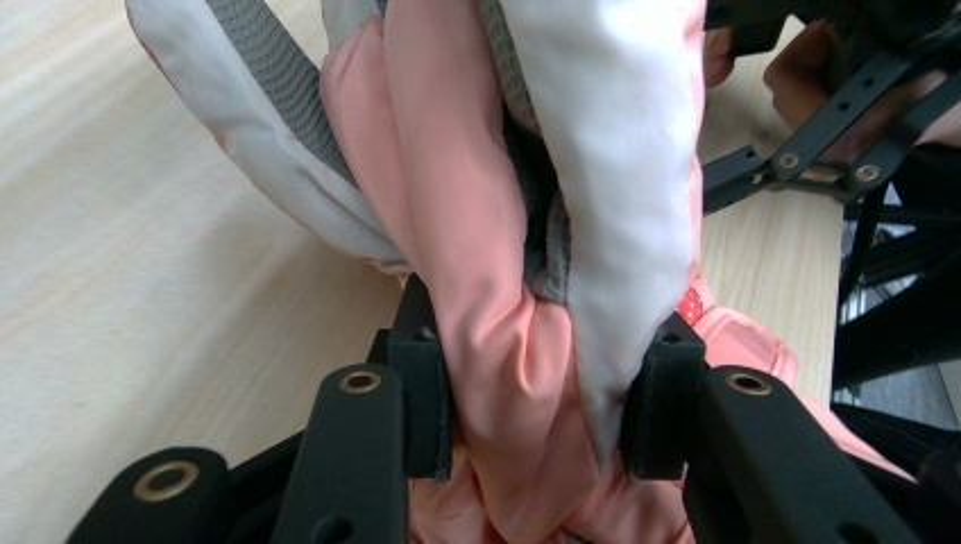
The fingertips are 52 mm off the table.
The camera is 149 mm above the table.
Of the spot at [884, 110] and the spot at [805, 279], the spot at [884, 110] is higher.
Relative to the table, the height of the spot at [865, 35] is 80 mm.
